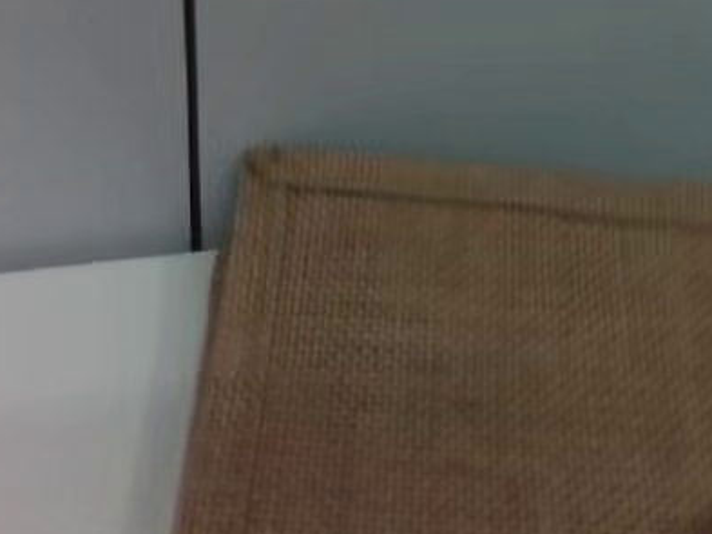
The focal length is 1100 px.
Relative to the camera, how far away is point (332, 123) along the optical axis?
0.301m

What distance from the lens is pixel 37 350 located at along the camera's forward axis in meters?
0.291

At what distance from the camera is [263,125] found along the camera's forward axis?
299mm

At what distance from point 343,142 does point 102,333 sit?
82 millimetres

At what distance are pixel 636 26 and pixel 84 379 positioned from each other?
0.169m

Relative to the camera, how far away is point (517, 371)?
276mm

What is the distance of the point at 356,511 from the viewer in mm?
252

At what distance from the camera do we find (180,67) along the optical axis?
0.283m

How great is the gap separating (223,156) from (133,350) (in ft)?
0.190

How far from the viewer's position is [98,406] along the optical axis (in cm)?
28.0

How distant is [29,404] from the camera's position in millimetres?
280

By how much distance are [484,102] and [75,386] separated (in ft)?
0.427

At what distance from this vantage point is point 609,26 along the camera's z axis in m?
0.286

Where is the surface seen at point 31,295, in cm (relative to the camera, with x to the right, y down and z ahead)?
(-8.6, 0.8, 30.3)

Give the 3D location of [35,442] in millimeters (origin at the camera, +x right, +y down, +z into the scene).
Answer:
(-76, 42, 273)

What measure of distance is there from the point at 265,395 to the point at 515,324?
67 mm

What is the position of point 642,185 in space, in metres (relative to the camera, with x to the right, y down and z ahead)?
(0.081, -0.023, 0.307)

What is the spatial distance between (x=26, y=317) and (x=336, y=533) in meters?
0.106
